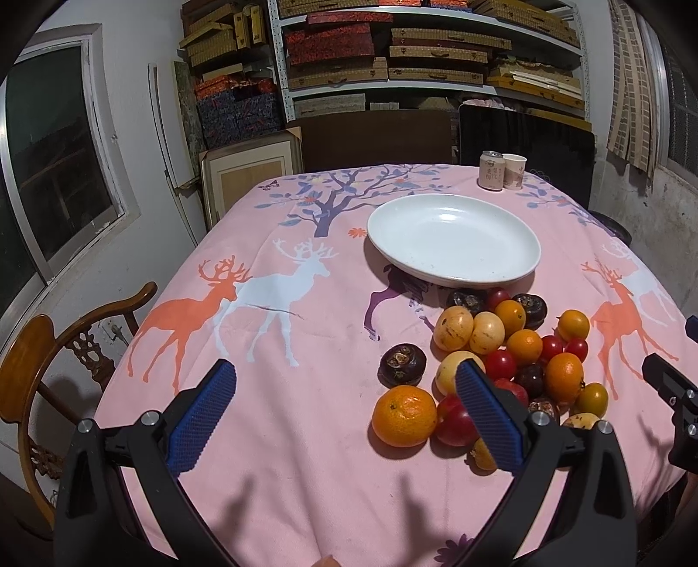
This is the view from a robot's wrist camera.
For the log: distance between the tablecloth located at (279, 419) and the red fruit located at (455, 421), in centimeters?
Approx. 13.8 centimeters

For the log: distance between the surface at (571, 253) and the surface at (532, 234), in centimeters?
Approx. 10.1 centimeters

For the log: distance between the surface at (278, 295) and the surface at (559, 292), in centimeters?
Approx. 36.8 centimeters

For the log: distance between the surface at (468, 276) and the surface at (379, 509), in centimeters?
Approx. 27.0 centimeters

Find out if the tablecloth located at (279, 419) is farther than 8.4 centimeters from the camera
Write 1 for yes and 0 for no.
1

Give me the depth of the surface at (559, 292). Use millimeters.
Approx. 272 millimeters

